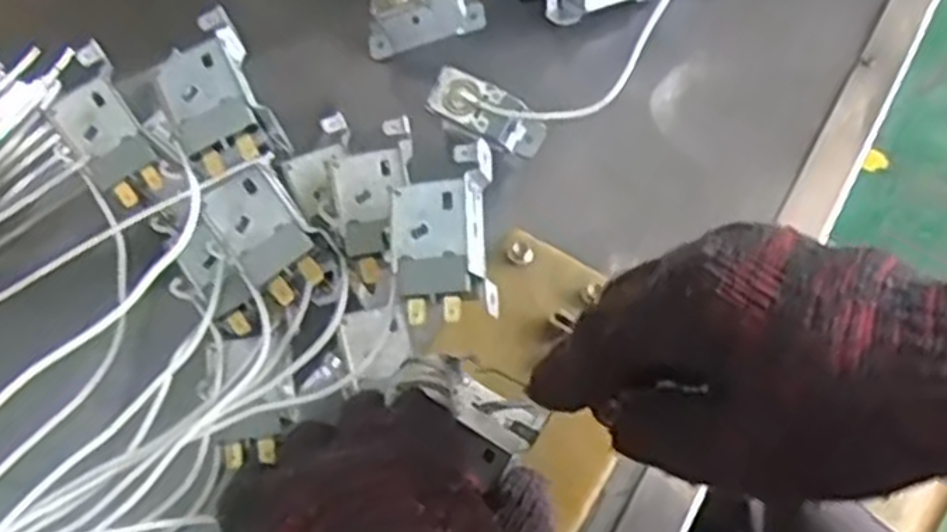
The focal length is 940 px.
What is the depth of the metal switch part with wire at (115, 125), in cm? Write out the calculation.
Edge pixels: (75, 51), (169, 196)
Physical size ≈ 8.0 cm
Size in pixels = √((169 − 75)² + (196 − 51)²) = 173 px
Distance = focal length × physical size ÷ size in pixels = 940 × 8.0 ÷ 173 = 43.5 cm
